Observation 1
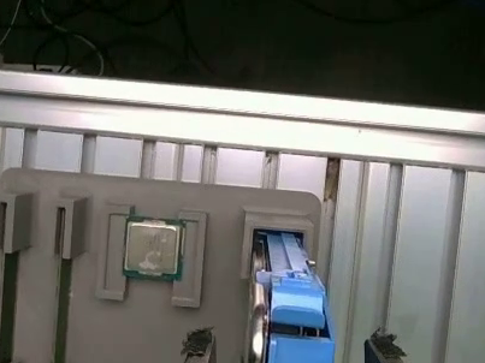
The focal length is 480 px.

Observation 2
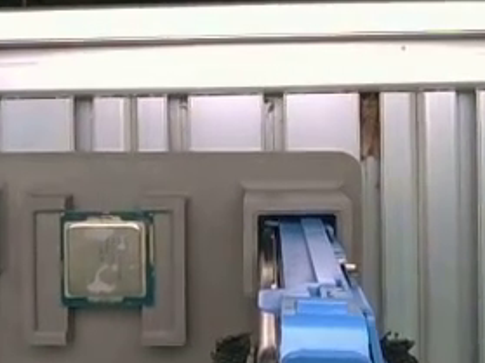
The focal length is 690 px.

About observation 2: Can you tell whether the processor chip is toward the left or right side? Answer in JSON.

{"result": "left"}

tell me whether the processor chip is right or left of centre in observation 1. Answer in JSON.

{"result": "left"}

